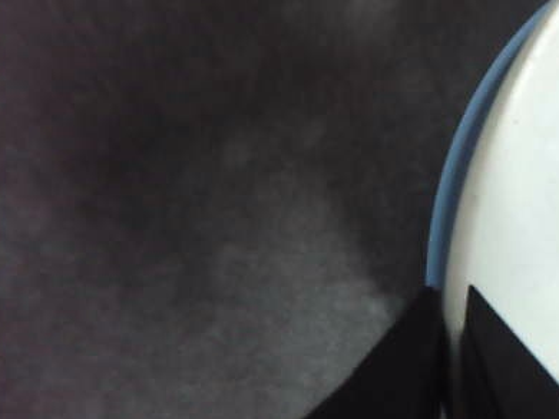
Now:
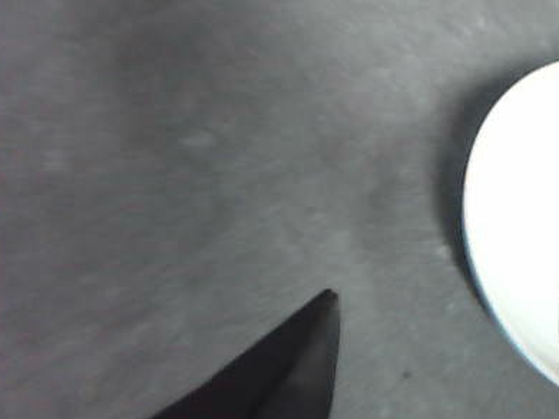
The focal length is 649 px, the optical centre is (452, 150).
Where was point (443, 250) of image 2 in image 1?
[380, 301]
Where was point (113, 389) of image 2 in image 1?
out of view
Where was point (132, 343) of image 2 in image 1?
out of view
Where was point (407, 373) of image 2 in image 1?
out of view
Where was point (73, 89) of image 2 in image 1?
out of view
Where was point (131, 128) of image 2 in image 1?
out of view
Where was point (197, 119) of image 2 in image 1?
out of view
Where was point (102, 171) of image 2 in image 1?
out of view
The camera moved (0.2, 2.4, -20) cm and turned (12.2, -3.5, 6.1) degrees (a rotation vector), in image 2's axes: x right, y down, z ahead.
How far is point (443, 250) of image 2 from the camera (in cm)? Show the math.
Same point in image 1: (380, 301)
Lens distortion: small
Corrected for the turn = (380, 301) rotated by (-12.2, 3.5, -6.1) degrees = (441, 461)
Shift in y = 461 - 250 = 211 px
Pixels from centre = 461 - 150 = 311 px
Depth = (focal length × move down - pixels from centre × move ahead) / shift = (649 × 2.4 - 311 × (-20)) / 211 = (1557.6 - (-6220)) / 211 = 7777.6 / 211 = 36.9 cm
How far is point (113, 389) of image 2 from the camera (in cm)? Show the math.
Same point in image 1: out of view, so can't triangulate
Depth by eye ≈ 31.1 cm
